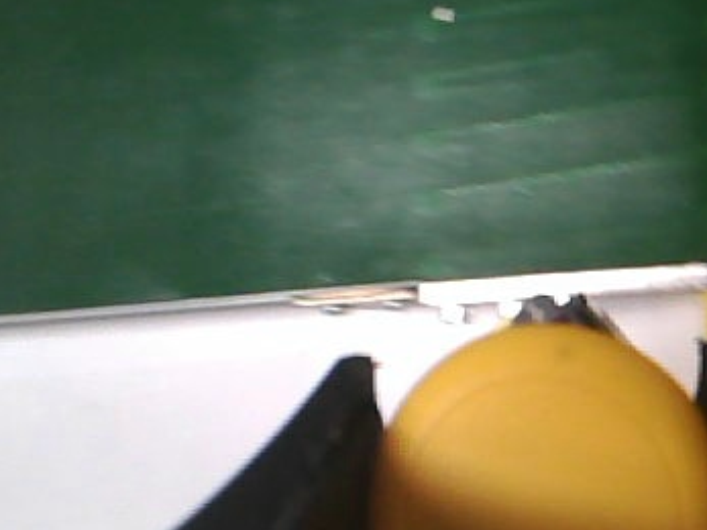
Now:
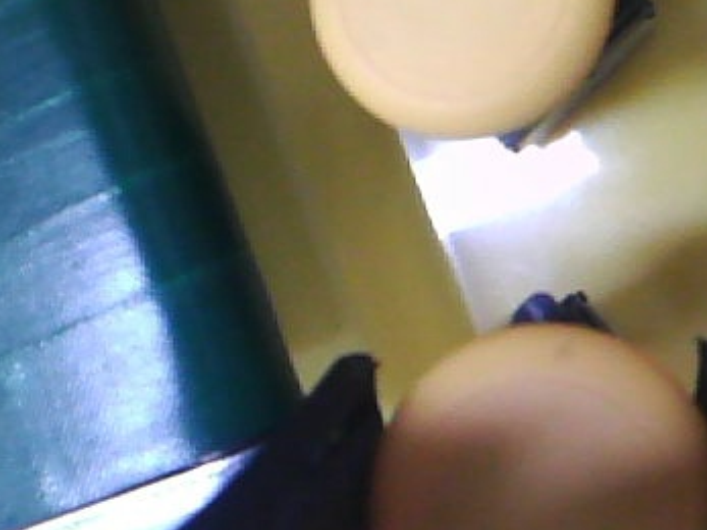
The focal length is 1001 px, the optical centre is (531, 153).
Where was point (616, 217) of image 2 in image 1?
out of view
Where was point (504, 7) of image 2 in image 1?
out of view
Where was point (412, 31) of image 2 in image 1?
out of view
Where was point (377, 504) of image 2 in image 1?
on the gripper
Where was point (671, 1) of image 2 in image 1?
out of view
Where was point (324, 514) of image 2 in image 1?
on the gripper
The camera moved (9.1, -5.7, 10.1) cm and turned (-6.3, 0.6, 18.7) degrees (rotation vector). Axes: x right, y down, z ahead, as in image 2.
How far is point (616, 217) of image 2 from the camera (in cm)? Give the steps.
In image 1: out of view, so can't triangulate
Depth: about 19.7 cm
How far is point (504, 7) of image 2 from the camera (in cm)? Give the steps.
In image 1: out of view, so can't triangulate
Depth: about 12.1 cm
